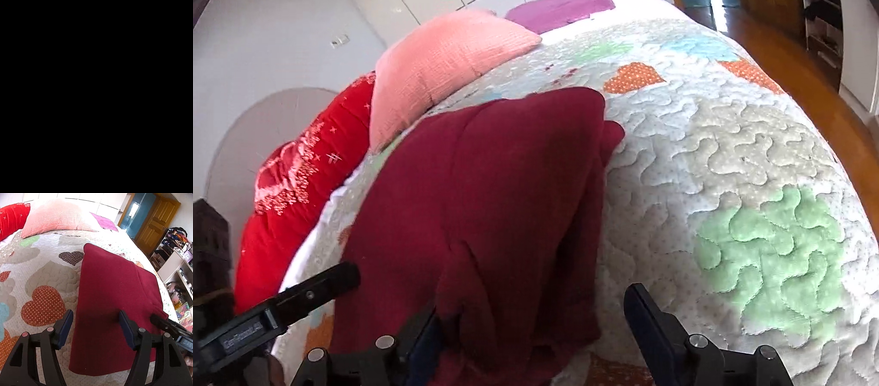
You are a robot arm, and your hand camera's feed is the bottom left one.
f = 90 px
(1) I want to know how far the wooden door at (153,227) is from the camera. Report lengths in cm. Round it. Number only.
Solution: 182
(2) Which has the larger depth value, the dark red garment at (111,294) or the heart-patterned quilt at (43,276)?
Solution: heart-patterned quilt
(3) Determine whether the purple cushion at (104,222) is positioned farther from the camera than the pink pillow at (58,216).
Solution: yes
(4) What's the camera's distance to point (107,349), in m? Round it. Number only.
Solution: 0.10
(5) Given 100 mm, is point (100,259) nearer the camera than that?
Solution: no
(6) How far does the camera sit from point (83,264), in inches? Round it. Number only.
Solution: 7
